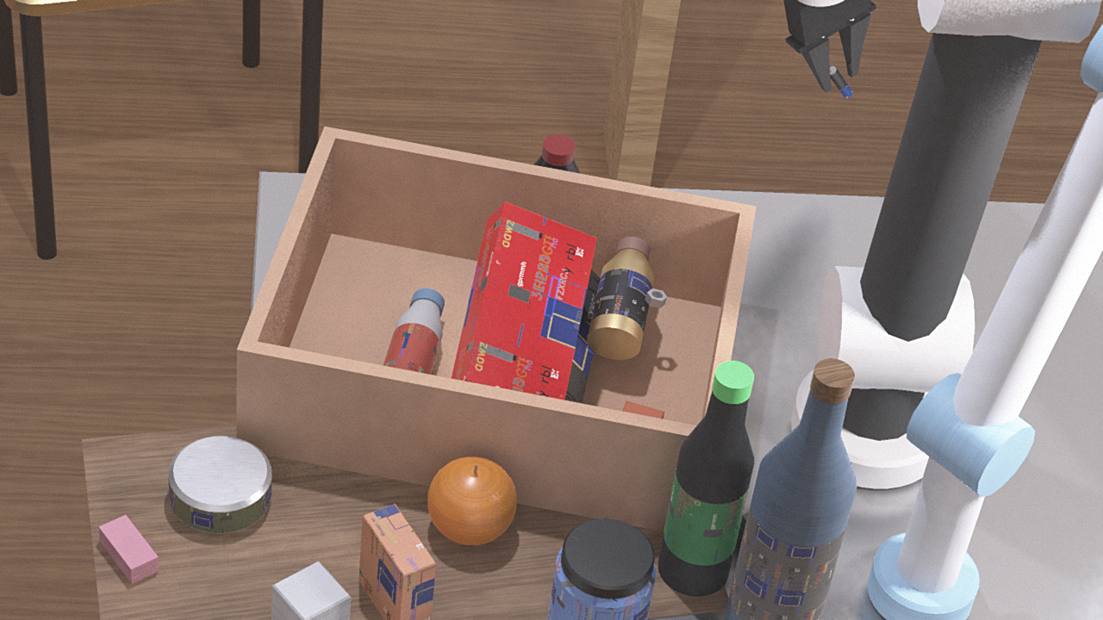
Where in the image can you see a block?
(128,548)

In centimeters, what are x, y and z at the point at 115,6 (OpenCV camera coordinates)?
(-57.3, -39.9, 306.9)

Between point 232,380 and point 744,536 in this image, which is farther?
point 232,380

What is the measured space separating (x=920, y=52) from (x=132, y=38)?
51.08 inches

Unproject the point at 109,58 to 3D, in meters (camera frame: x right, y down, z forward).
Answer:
(-0.697, -0.398, 3.688)

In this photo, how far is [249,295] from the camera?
131.04 inches

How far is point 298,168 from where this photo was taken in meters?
3.39

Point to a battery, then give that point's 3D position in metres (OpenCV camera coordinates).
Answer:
[840, 83], at (0.283, -0.223, 2.291)

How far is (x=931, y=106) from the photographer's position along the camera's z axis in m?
1.77

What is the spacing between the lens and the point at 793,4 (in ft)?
7.21

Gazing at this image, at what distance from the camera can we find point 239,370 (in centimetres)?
193.4

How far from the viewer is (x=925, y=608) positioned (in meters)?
1.90

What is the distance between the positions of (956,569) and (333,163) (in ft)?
2.21

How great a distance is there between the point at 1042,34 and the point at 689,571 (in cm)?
52.8

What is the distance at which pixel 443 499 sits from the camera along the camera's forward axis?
1909 mm

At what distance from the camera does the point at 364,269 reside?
217.4 cm

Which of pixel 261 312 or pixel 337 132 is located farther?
pixel 337 132

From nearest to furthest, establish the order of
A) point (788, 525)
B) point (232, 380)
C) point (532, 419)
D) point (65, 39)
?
point (788, 525) < point (532, 419) < point (232, 380) < point (65, 39)

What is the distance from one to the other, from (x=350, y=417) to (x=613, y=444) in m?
0.22
